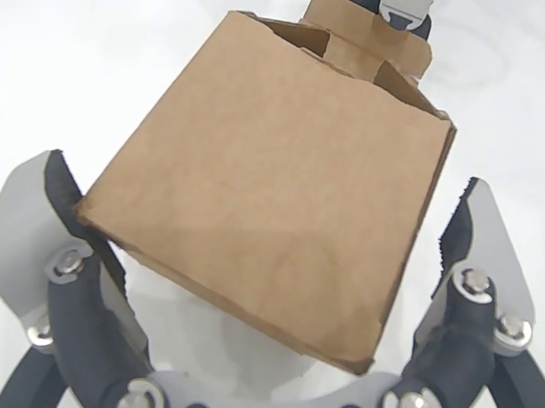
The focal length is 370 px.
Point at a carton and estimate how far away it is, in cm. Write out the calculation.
Position in the image: (270, 182)
Endpoints: (168, 89), (418, 228)
Span in the image = sqrt((418 - 168)^2 + (228 - 89)^2) = 286 px
Actual span: about 8.0 cm
Depth = focal length * actual span / span in the image = 370 * 8.0 / 286 = 10.3 cm
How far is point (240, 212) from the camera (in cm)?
9.3
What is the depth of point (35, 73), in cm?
19.1
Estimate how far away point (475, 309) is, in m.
0.078
